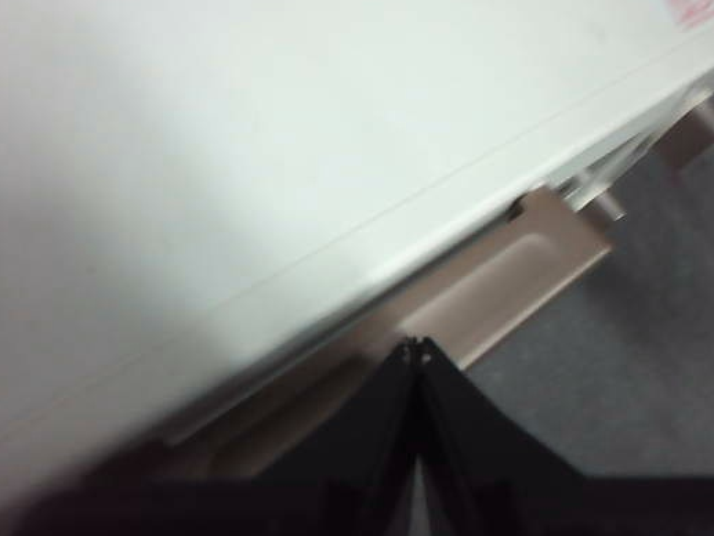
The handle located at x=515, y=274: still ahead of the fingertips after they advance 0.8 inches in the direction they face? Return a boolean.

true

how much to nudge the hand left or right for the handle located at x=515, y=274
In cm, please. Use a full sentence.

Relative to the jaws, the side-to-side position of the handle located at x=515, y=274 is 2.5 centimetres right.

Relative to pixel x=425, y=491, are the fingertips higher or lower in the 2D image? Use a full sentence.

The fingertips are higher in the 2D image.

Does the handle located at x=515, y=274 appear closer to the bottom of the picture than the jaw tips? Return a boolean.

False.

